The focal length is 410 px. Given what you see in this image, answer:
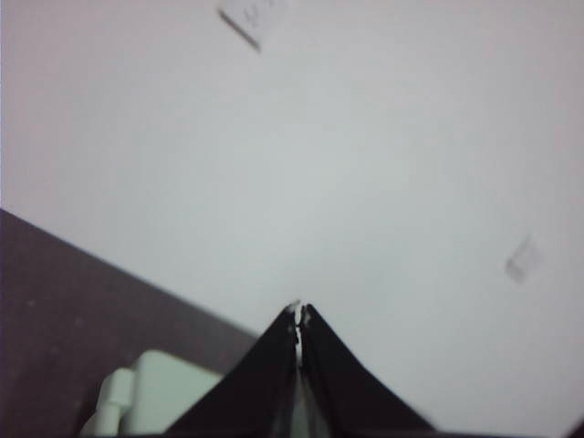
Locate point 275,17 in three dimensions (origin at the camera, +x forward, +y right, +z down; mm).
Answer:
(698, -40, -338)

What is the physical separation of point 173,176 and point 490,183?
0.684 metres

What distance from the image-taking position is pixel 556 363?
123.6 cm

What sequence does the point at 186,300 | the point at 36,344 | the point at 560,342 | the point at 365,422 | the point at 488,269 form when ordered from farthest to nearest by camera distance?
1. the point at 560,342
2. the point at 488,269
3. the point at 186,300
4. the point at 36,344
5. the point at 365,422

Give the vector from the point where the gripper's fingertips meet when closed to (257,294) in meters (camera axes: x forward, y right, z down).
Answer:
(0.747, -0.088, 0.128)

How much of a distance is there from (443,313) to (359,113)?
21.90 inches

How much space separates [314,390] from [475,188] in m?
0.933

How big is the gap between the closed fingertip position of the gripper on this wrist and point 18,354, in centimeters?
48.2

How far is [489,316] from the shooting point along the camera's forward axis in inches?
42.76

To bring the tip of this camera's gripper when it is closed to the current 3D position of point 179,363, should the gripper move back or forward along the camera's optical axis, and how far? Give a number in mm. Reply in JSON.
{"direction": "forward", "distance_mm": 368}

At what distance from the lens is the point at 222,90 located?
713mm

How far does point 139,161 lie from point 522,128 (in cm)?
79.4

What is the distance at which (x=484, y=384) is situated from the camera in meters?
1.180

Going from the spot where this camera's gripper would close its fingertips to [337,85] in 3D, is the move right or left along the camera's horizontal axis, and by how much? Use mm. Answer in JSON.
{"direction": "right", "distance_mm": 69}

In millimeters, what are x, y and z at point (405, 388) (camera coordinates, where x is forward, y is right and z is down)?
(1096, 281, 445)

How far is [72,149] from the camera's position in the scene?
676mm

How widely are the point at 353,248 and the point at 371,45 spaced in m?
0.406

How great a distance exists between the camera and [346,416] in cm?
6.9

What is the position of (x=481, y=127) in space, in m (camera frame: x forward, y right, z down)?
(0.880, 0.385, -0.195)

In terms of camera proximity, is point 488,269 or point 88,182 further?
point 488,269

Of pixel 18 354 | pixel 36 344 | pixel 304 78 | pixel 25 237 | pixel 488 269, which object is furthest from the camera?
pixel 488 269

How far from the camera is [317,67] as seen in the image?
0.744m

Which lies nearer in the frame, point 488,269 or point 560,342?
point 488,269

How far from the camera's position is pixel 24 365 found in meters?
0.459

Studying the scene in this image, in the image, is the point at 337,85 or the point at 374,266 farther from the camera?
the point at 374,266

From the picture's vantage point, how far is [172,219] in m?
0.763

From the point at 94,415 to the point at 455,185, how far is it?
0.795 m
